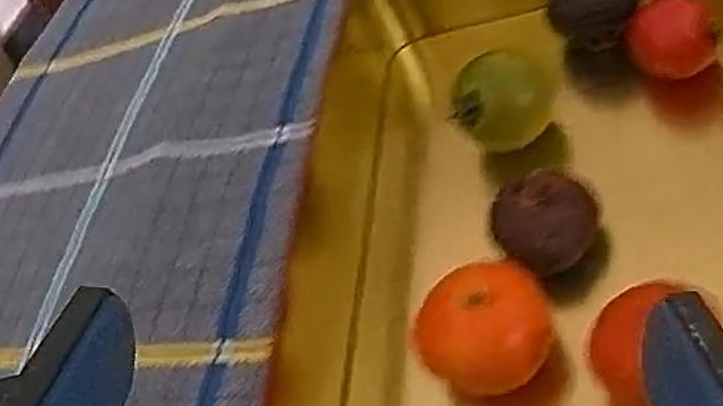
Which side of the red tomato located at <669, 37>, left or right from the camera's view, is nearer to the green tomato located at <501, 90> for a hand to reach in?
left
Is it true that the green tomato located at <501, 90> is anywhere but the right half of the image?
no
